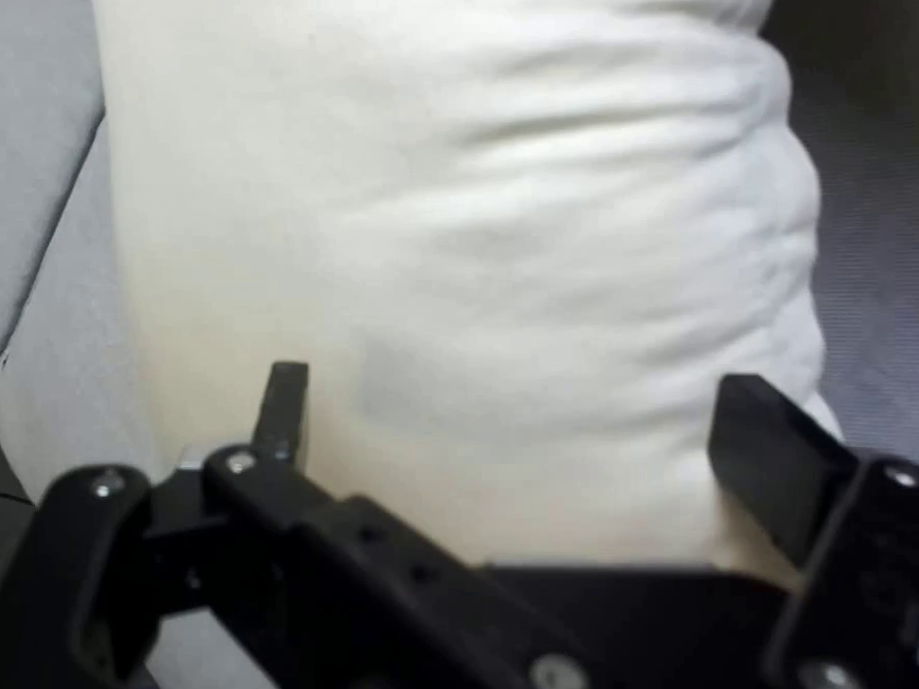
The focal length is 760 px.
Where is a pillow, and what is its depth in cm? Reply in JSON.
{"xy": [466, 182], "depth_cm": 16.0}
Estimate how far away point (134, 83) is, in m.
0.212
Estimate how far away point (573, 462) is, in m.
0.167
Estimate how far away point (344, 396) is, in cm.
18.7
